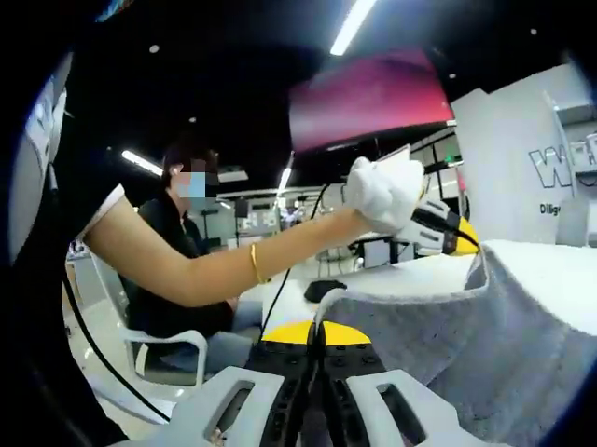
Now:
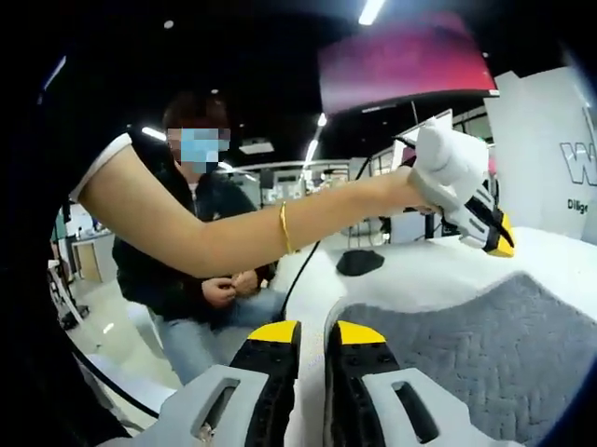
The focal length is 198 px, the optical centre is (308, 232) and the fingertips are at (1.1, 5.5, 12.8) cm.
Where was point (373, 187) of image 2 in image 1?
[326, 223]
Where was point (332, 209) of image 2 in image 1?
[294, 244]
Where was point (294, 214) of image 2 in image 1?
[262, 251]
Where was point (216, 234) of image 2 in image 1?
[201, 269]
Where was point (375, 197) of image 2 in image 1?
[330, 230]
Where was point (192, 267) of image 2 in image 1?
[182, 299]
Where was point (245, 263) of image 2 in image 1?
[225, 292]
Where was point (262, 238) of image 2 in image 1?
[237, 272]
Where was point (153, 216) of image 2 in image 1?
[148, 257]
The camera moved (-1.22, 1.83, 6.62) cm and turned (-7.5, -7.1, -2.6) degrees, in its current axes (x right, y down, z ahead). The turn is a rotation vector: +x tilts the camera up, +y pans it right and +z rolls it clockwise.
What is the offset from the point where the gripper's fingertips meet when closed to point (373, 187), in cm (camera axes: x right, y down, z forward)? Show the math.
Same point in image 1: (326, 223)
Lens distortion: too large to triangulate
Depth ≈ 20.0 cm
Right of the camera ≈ 6.9 cm
Down from the camera ≈ -4.8 cm
Offset = (right, down, depth) - fingertips = (6.9, -4.8, 20.0) - (1.1, 5.5, 12.8) = (5.8, -10.3, 7.2) cm
Is that point where the fingertips would close? no
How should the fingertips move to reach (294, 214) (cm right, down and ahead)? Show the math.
Same point in image 1: (262, 251)
Lens distortion: small
With the camera's turn undone = (262, 251) rotated by (7.5, 7.1, 2.6) degrees = (287, 223)
Parallax in y = 223 - 214 = 9 px, too small to triangulate
Depth ≈ 21.9 cm
Right of the camera = (x - centre x) × depth / focal length = (294 - 308) × 21.9 / 198 = -1.5 cm
Down from the camera = (y - centre y) × depth / focal length = (214 - 232) × 21.9 / 198 = -2.0 cm
Offset = (right, down, depth) - fingertips = (-1.5, -2.0, 21.9) - (1.1, 5.5, 12.8) = (-2.6, -7.5, 9.1) cm
Is that point where the fingertips would close? no
